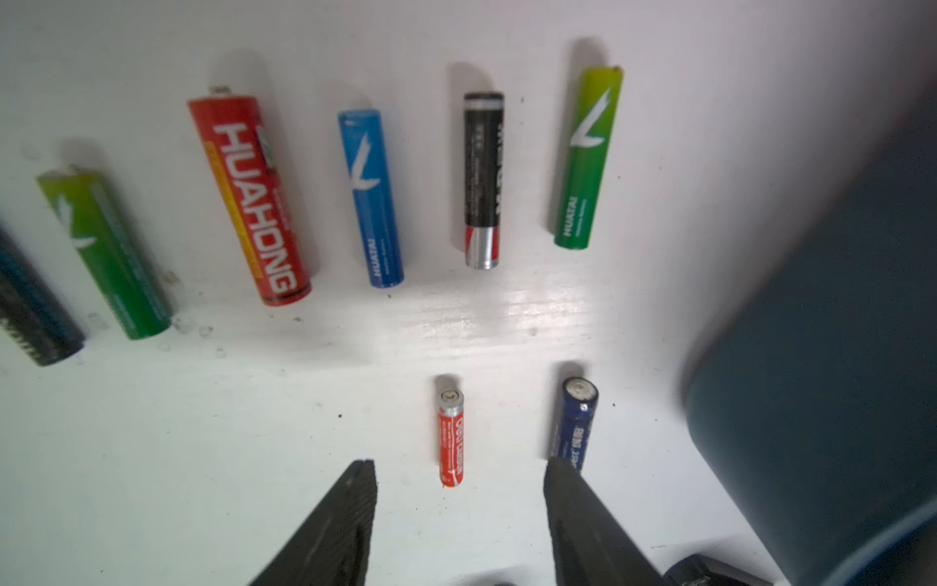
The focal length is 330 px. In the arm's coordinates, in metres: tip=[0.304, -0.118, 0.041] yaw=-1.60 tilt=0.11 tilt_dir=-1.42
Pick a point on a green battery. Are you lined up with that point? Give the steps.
Green battery: pixel (76, 192)
Spot straight below the gripper: (456, 402)
Error right in the image ≈ -0.088 m
Error up in the image ≈ 0.073 m
Image right, in the arm's axes = (cos(yaw), sin(yaw)) = (cos(-1.60), sin(-1.60)) = (-0.029, -1.000)
Image up, in the arm's axes = (-sin(yaw), cos(yaw)) = (1.000, -0.029)
Move = error right × image right + error up × image up = -0.088 × (-0.029, -1.000) + 0.073 × (1.000, -0.029) = (0.076, 0.086) m
Goal = tip + move = (0.304, -0.118) + (0.076, 0.086) = (0.380, -0.032) m
Length of the move = √(0.076² + 0.086²) = 0.115 m
Lined up (within 0.02 m)? 0.115 ≥ 0.02, so no
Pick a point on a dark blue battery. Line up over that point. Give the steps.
Dark blue battery: pixel (359, 123)
Spot straight below the gripper: (456, 402)
Error right in the image ≈ -0.022 m
Error up in the image ≈ 0.086 m
Image right, in the arm's axes = (cos(yaw), sin(yaw)) = (cos(-1.60), sin(-1.60)) = (-0.029, -1.000)
Image up, in the arm's axes = (-sin(yaw), cos(yaw)) = (1.000, -0.029)
Move = error right × image right + error up × image up = -0.022 × (-0.029, -1.000) + 0.086 × (1.000, -0.029) = (0.087, 0.020) m
Goal = tip + move = (0.304, -0.118) + (0.087, 0.020) = (0.391, -0.098) m
Length of the move = √(0.087² + 0.020²) = 0.089 m
Already lined up (within 0.02 m)? 0.089 ≥ 0.02, so no
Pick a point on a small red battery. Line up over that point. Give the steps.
Small red battery: pixel (226, 115)
Spot straight below the gripper: (456, 402)
Error right in the image ≈ -0.050 m
Error up in the image ≈ 0.089 m
Image right, in the arm's axes = (cos(yaw), sin(yaw)) = (cos(-1.60), sin(-1.60)) = (-0.029, -1.000)
Image up, in the arm's axes = (-sin(yaw), cos(yaw)) = (1.000, -0.029)
Move = error right × image right + error up × image up = -0.050 × (-0.029, -1.000) + 0.089 × (1.000, -0.029) = (0.090, 0.047) m
Goal = tip + move = (0.304, -0.118) + (0.090, 0.047) = (0.394, -0.071) m
Length of the move = √(0.090² + 0.047²) = 0.102 m
Already lined up (within 0.02 m)? 0.102 ≥ 0.02, so no
